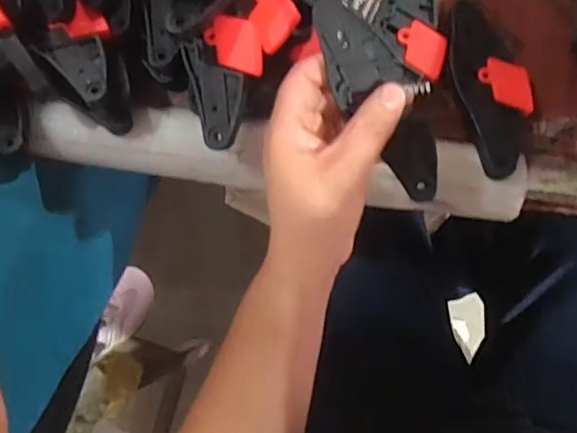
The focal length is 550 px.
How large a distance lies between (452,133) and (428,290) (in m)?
0.235

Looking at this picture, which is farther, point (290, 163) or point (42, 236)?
point (42, 236)

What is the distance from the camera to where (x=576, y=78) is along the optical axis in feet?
1.251

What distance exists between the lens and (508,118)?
367 mm

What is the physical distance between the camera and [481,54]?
0.372 m

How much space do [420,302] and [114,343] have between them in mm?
422

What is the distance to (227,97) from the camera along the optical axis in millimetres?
337

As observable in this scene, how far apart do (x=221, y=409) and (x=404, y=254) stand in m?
0.305

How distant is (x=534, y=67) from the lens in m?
0.385

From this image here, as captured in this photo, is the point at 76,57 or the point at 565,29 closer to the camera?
the point at 76,57

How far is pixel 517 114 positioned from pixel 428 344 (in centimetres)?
27.8

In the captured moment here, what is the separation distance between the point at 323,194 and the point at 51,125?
0.201 metres

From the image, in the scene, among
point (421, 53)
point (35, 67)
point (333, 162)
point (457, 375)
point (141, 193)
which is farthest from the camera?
point (457, 375)

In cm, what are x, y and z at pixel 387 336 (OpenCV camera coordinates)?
(9.9, 11.9, 57.4)

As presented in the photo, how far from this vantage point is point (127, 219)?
441 mm

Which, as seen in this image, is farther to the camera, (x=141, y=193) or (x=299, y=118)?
(x=141, y=193)

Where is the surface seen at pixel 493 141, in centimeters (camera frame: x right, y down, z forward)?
(13.2, -5.0, 36.0)

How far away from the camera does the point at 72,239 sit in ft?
1.309

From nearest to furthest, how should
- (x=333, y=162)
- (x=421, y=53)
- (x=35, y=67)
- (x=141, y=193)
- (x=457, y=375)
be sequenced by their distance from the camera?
(x=333, y=162)
(x=35, y=67)
(x=421, y=53)
(x=141, y=193)
(x=457, y=375)

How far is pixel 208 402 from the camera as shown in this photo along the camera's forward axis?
1.089ft

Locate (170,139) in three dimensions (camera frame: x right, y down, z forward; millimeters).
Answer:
(-80, -53, 369)

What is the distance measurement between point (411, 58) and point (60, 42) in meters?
0.236

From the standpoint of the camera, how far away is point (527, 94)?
367 millimetres
